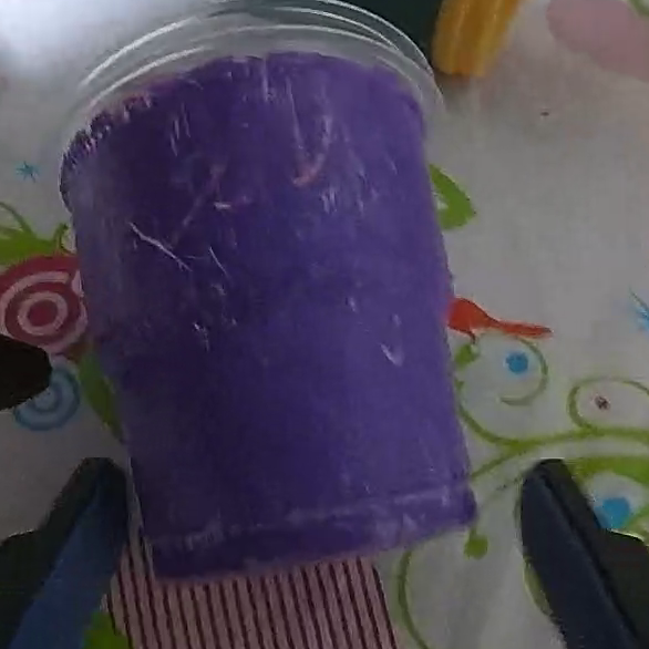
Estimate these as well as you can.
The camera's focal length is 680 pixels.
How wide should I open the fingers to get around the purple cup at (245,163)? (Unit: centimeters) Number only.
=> 5.5
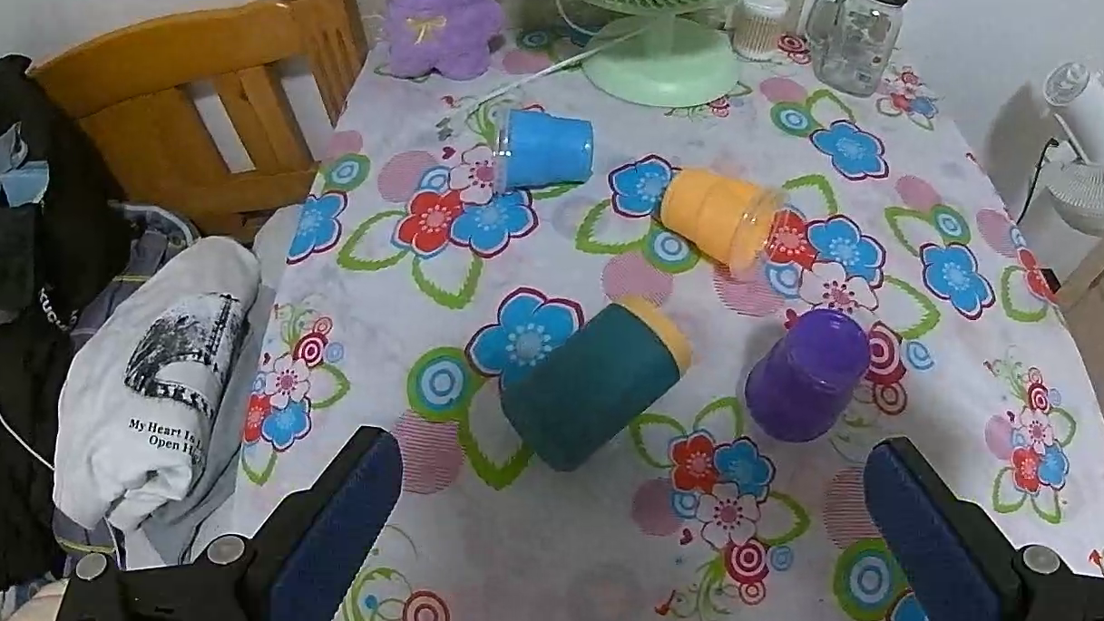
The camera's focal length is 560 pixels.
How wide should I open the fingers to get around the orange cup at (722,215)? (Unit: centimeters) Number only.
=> 5.8
